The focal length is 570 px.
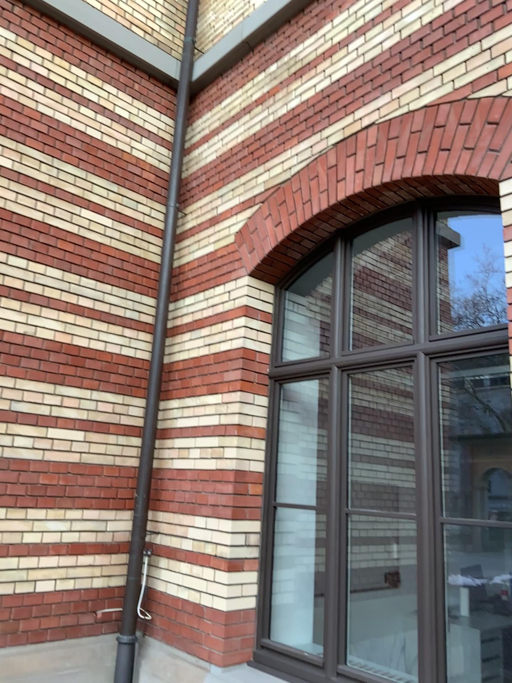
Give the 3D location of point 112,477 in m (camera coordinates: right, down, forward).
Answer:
(-0.97, 0.97, 3.85)

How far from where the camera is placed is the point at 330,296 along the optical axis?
3422mm

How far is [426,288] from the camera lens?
295cm

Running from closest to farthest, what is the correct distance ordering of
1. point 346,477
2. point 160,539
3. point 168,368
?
point 346,477 → point 160,539 → point 168,368

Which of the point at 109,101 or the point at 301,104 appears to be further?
the point at 109,101

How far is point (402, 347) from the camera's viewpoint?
3.04 meters

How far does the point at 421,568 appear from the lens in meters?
2.63

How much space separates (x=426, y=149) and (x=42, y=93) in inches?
107

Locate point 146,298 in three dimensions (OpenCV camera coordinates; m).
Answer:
(-0.81, -0.26, 4.25)

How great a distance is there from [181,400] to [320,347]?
1022 mm

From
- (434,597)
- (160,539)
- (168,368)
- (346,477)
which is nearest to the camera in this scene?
(434,597)

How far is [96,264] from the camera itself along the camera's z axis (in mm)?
4066

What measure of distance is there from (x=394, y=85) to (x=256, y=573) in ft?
9.41

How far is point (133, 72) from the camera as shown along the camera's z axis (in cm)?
450

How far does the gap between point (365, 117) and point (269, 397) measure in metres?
1.78

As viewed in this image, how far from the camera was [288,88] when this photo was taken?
3.81 m

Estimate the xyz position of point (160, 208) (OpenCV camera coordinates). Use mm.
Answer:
(-749, -994, 4480)

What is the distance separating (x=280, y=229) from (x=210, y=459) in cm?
152

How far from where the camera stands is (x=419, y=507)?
2699 mm

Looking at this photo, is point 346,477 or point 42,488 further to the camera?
point 42,488

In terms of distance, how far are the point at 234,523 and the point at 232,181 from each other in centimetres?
234

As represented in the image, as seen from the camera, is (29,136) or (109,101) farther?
(109,101)

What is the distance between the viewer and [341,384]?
325 cm
